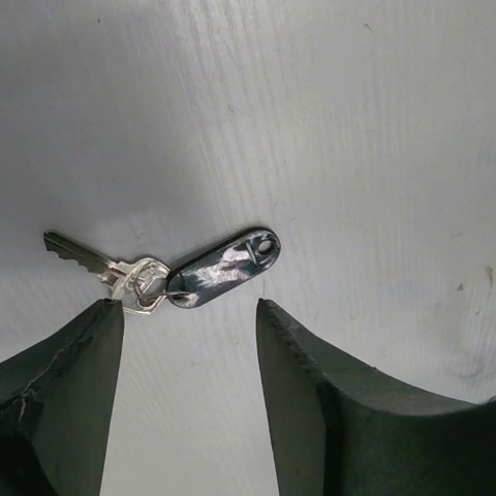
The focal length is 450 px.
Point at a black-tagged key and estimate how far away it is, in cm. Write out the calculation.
Position in the image: (227, 264)
Edges: (171, 294), (277, 237)
Span in the image = √((277 - 171)² + (294 - 237)²) = 120 px
Actual span ≈ 4.8 cm
Depth = focal length · actual span / span in the image = 450 · 4.8 / 120 = 18.0 cm
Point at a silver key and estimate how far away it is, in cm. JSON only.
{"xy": [127, 278], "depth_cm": 17.3}
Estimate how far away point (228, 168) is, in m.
0.159
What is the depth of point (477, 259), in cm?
21.9
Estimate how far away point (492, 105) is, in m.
0.171
